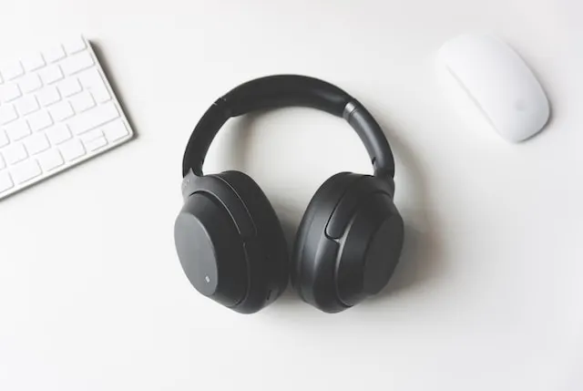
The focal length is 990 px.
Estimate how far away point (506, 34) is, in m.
0.869
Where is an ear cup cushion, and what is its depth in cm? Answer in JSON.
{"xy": [266, 234], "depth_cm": 75.7}
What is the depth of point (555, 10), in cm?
87.1
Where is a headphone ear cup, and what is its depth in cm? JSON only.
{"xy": [347, 242], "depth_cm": 74.6}
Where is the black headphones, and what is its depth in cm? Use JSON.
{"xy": [252, 226], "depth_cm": 75.1}
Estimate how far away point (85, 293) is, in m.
0.837
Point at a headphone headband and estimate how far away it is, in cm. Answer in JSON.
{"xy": [286, 98], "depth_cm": 84.1}
